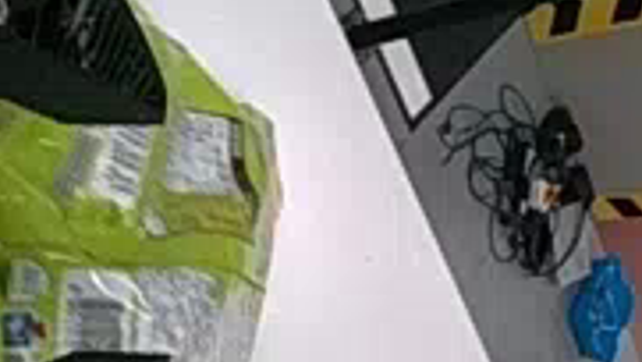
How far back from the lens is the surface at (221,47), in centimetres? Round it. 42
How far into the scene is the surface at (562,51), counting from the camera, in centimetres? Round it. 218
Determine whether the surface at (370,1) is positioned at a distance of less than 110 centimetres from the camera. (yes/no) no
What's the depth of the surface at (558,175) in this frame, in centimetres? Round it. 214
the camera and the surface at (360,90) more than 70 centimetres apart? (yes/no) no
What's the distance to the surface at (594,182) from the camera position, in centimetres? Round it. 232
